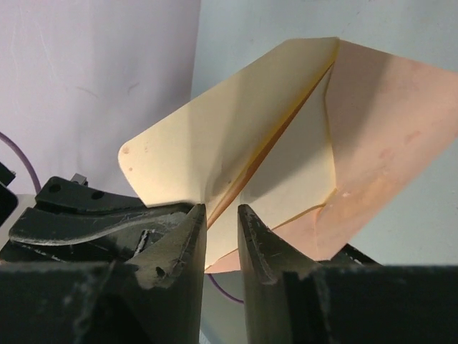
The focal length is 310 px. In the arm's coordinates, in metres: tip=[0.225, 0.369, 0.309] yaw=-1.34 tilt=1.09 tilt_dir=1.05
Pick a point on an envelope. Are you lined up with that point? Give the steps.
Envelope: at (311, 135)
Spot straight below the gripper: (454, 150)
Offset right in the image ≈ 0.024 m (measured in the arm's xy plane; from this camera angle, the point appears left of the landing spot)
Offset up in the image ≈ 0.036 m
Image right, in the arm's axes = (cos(yaw), sin(yaw)) = (cos(-1.34), sin(-1.34)) = (0.229, -0.973)
Image up, in the arm's axes = (-sin(yaw), cos(yaw)) = (0.973, 0.229)
Move = offset right × image right + offset up × image up = 0.024 × (0.229, -0.973) + 0.036 × (0.973, 0.229) = (0.041, -0.015) m
Goal = tip + move = (0.225, 0.369) + (0.041, -0.015) = (0.266, 0.354) m
Length of the move = √(0.041² + (-0.015)²) = 0.044 m
Lined up (within 0.02 m)? 0.044 ≥ 0.02, so no
